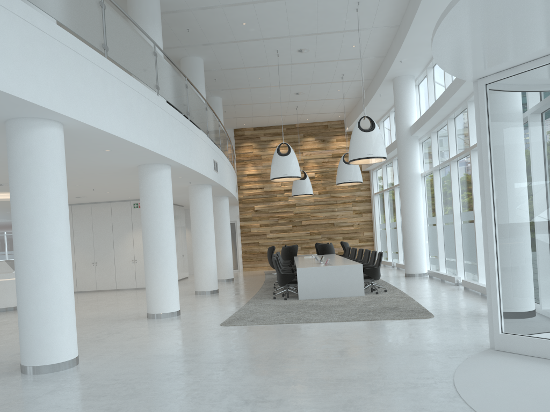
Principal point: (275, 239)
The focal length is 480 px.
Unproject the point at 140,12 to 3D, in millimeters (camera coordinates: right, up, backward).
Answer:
(-2669, 4524, -9487)

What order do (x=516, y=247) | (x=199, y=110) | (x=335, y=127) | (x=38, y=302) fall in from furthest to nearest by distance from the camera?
(x=335, y=127) → (x=199, y=110) → (x=38, y=302) → (x=516, y=247)

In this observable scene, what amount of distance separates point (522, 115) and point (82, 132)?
5549 mm

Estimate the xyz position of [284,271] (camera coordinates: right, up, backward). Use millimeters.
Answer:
(234, -804, -11869)

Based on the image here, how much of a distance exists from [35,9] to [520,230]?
5902 mm

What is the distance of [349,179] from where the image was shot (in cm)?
1539

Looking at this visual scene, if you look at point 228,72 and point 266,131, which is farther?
point 266,131

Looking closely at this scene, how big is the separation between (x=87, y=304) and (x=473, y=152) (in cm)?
1033

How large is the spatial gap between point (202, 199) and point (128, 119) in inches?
237

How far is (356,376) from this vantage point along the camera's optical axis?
15.9 ft

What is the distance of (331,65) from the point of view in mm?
14797

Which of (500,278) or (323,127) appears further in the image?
(323,127)

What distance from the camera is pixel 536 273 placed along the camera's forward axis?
507 centimetres

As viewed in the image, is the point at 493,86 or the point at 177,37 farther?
the point at 177,37

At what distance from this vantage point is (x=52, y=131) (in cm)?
589

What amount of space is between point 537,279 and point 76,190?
37.5 ft

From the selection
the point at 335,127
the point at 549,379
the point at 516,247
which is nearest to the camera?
the point at 549,379

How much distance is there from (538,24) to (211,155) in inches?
374

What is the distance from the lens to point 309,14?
445 inches

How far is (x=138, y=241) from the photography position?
1633 cm

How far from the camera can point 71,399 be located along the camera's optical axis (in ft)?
15.3

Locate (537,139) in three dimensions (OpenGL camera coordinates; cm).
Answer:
(275, 104, -498)

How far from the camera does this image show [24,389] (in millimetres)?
5120
